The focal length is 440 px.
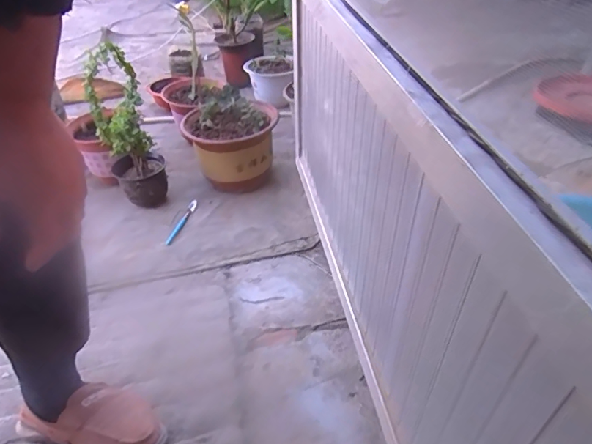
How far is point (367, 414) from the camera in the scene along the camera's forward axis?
623 mm

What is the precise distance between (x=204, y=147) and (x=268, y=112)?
229 mm

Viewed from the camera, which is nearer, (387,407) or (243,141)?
(387,407)

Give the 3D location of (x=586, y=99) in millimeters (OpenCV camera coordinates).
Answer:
(914, -386, 1390)

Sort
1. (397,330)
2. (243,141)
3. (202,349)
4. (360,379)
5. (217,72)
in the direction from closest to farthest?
(397,330) → (360,379) → (202,349) → (243,141) → (217,72)

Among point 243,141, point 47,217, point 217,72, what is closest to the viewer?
point 47,217

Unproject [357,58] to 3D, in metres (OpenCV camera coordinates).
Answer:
(0.056, -0.150, 0.407)

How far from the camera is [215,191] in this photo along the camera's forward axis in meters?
1.43

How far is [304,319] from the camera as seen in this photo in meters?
0.87

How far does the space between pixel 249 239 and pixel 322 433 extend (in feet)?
2.37

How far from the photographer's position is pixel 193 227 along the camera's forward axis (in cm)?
134.6

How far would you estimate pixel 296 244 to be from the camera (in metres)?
1.22

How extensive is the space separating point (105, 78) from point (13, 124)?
1.89 metres

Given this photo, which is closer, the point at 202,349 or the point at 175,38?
the point at 202,349

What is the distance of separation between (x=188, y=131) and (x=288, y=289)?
0.65 metres

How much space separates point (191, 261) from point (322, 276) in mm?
376

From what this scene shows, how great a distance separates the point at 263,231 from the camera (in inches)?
50.49

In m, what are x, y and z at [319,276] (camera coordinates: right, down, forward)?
(0.054, 0.129, 1.042)

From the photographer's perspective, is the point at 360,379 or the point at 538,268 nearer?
the point at 538,268

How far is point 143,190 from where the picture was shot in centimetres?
130.6

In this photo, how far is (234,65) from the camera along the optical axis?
6.319 ft

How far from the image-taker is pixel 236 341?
82.6cm

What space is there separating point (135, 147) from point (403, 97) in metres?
1.11
